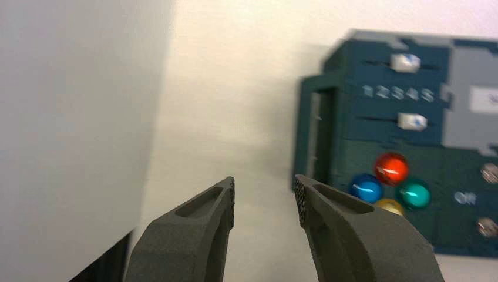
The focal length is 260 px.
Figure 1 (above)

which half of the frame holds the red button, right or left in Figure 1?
right
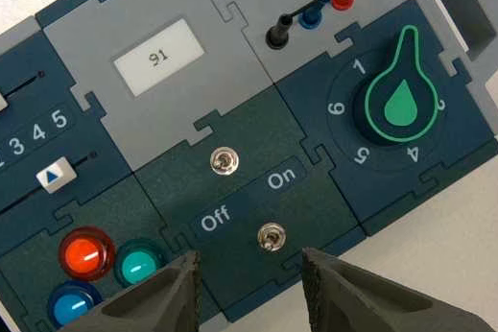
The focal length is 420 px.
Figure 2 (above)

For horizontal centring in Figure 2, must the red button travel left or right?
right
